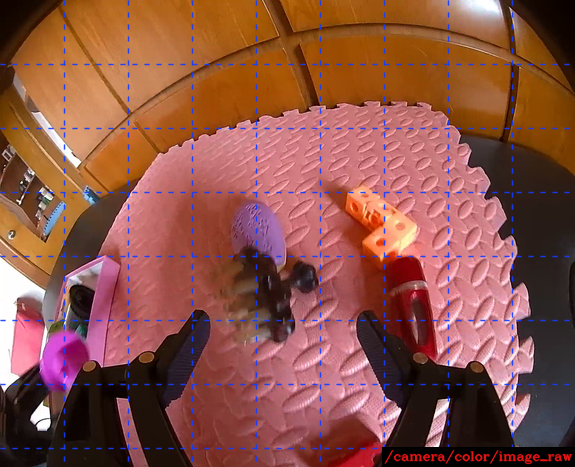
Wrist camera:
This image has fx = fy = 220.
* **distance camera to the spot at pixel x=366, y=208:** 15.7 cm.
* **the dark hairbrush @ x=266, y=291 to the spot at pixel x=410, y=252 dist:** 11.4 cm.
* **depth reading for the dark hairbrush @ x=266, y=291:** 11.4 cm.
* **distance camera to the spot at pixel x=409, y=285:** 11.6 cm.
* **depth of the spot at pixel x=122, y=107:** 32.2 cm.
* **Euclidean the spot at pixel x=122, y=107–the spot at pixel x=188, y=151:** 23.1 cm.
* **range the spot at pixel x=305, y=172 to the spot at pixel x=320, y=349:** 17.7 cm.
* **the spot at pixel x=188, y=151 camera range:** 36.7 cm.
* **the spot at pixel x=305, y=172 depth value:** 22.9 cm.
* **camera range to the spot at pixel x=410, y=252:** 14.9 cm.
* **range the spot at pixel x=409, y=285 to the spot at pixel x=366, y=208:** 6.8 cm.
